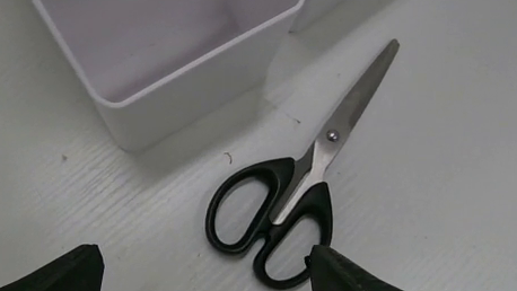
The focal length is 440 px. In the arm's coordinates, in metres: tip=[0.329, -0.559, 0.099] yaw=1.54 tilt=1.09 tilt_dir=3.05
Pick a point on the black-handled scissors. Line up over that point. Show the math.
Black-handled scissors: pixel (292, 194)
Going straight down, the gripper lands at: (194, 266)
Gap right in the image ≈ 0.051 m
Gap up in the image ≈ 0.037 m
Image right, in the arm's axes = (cos(yaw), sin(yaw)) = (cos(1.54), sin(1.54)) = (0.031, 1.000)
Image up, in the arm's axes = (-sin(yaw), cos(yaw)) = (-1.000, 0.031)
Move = gap right * image right + gap up * image up = 0.051 * (0.031, 1.000) + 0.037 * (-1.000, 0.031) = (-0.035, 0.052) m
Goal = tip + move = (0.329, -0.559) + (-0.035, 0.052) = (0.294, -0.507) m
Distance to move = sqrt((-0.035)^2 + 0.052^2) = 0.063 m
Already lined up (within 0.02 m)? 0.063 >= 0.02, so no
